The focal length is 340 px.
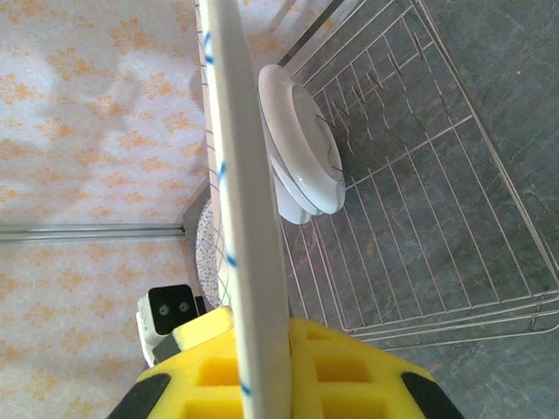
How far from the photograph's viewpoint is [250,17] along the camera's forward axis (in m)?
0.494

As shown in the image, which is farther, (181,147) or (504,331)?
(181,147)

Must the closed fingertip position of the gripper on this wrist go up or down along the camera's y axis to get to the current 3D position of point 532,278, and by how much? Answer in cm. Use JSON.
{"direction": "down", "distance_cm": 3.8}

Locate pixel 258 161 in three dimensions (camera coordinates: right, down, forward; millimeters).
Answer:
(-5, -8, 63)

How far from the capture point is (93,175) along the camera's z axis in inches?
27.72

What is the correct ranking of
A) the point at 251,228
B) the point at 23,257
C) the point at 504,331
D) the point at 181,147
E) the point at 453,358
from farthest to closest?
the point at 23,257
the point at 181,147
the point at 453,358
the point at 504,331
the point at 251,228

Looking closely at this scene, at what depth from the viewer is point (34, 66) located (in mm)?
464

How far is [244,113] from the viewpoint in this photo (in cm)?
6.1

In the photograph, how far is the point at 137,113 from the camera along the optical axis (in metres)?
0.593

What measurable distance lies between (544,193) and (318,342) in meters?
0.371

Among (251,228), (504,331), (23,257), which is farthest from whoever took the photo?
(23,257)

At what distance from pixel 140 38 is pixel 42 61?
134mm

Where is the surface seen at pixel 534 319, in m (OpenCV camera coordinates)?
(0.257, 0.115, 0.345)

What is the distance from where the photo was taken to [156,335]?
272 millimetres

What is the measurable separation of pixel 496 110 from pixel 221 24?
407 millimetres

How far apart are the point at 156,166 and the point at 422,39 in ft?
1.848

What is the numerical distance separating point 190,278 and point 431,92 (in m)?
0.804

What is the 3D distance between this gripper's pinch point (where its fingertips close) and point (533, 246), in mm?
361

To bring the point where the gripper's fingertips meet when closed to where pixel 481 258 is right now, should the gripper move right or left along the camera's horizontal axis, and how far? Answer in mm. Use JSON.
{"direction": "right", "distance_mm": 225}

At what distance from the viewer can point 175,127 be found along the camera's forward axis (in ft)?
2.145

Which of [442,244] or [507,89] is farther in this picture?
[442,244]

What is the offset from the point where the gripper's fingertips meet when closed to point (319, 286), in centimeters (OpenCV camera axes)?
(6.0, 9.9, 47.9)

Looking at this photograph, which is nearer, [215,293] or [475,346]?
[475,346]

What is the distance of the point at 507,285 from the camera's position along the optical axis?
364 millimetres

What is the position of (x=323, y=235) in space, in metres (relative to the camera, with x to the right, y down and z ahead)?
(0.067, 0.047, 0.567)

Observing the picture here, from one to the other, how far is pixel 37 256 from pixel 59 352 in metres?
0.228

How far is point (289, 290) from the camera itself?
2.053ft
